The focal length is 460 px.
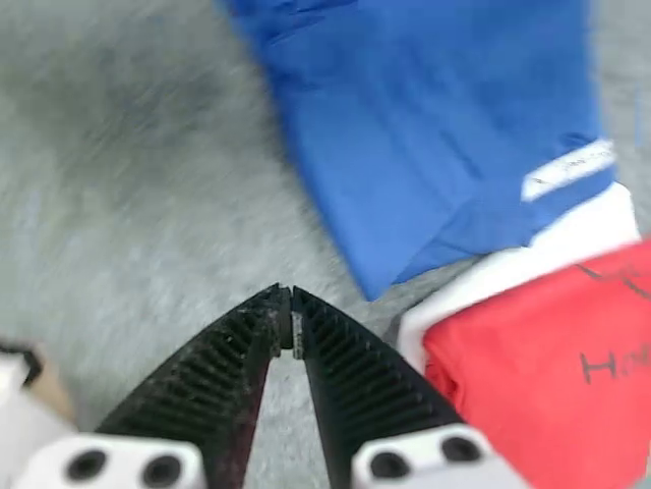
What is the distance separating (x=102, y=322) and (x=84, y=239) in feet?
0.140

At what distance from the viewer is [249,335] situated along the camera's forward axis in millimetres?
113

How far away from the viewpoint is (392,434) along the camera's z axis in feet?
0.275

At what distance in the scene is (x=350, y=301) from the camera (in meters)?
0.246

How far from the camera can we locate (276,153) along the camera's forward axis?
0.703 feet

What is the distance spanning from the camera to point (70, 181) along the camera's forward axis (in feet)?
0.668

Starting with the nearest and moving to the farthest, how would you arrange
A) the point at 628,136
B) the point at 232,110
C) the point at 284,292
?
the point at 284,292
the point at 232,110
the point at 628,136

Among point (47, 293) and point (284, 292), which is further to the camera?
point (47, 293)

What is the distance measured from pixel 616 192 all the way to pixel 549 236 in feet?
0.136

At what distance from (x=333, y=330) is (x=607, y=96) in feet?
0.670

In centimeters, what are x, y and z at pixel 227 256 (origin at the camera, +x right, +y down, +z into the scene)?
(-4.5, 0.9, 22.7)

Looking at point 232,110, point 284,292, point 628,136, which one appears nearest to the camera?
point 284,292

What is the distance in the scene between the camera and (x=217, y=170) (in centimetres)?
21.2

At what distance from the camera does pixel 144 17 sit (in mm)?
188

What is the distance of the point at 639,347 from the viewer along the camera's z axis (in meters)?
0.243

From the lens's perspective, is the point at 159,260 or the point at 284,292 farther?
the point at 159,260

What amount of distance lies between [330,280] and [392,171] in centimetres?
6.4

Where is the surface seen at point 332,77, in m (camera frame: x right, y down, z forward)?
(0.005, -0.071, 0.205)

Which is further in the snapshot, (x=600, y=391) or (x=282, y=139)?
(x=600, y=391)

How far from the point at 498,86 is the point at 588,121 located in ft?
0.150

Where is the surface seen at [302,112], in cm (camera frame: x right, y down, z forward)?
(-0.8, -5.6, 20.7)

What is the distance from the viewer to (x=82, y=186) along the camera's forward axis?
20.5 centimetres

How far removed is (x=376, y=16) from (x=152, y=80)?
0.327 feet
